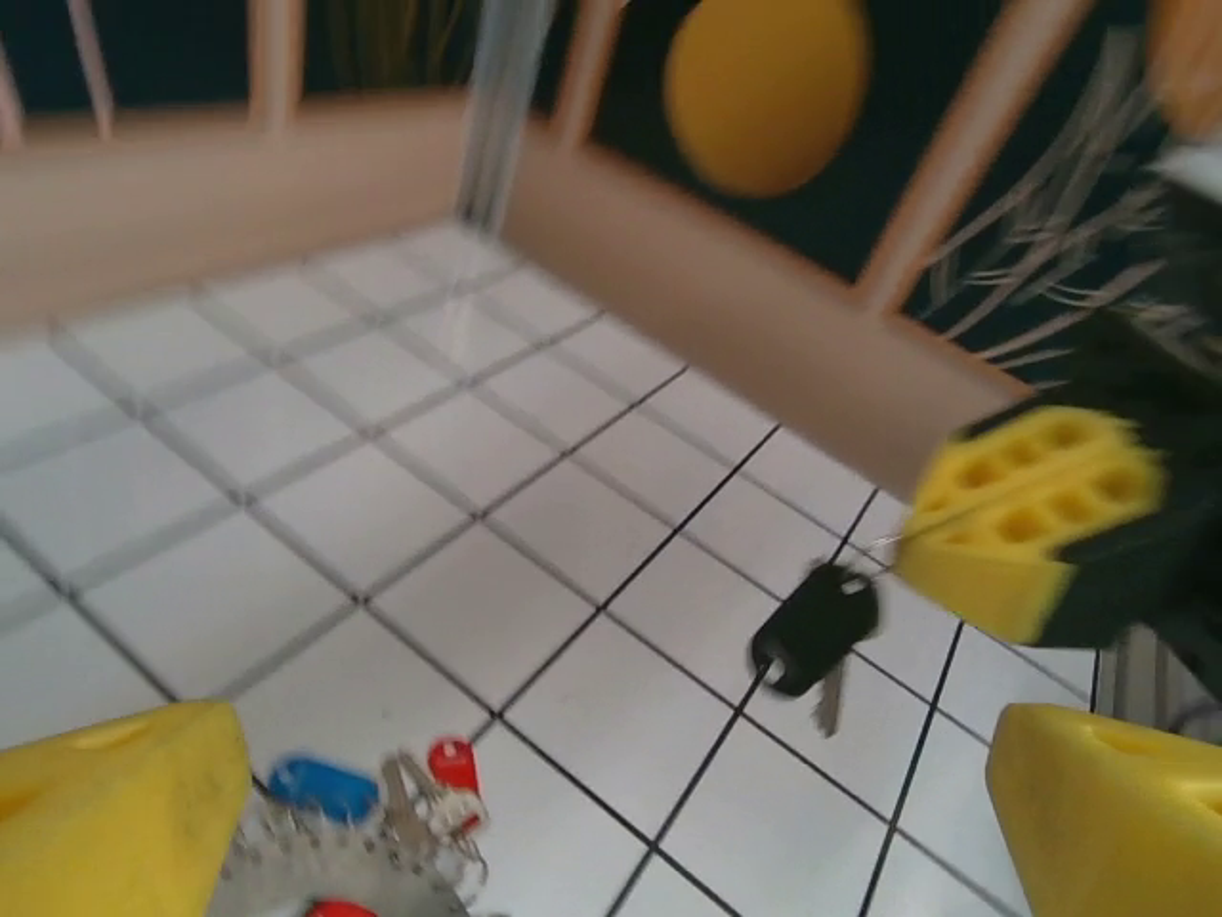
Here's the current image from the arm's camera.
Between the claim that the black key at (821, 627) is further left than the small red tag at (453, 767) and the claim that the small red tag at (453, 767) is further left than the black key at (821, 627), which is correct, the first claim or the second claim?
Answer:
the second claim
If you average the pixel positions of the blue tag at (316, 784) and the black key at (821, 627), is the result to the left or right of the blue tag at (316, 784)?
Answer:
right
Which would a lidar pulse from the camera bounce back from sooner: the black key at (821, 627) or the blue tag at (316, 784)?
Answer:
the black key
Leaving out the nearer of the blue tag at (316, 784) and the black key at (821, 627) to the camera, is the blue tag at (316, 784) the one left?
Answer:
yes
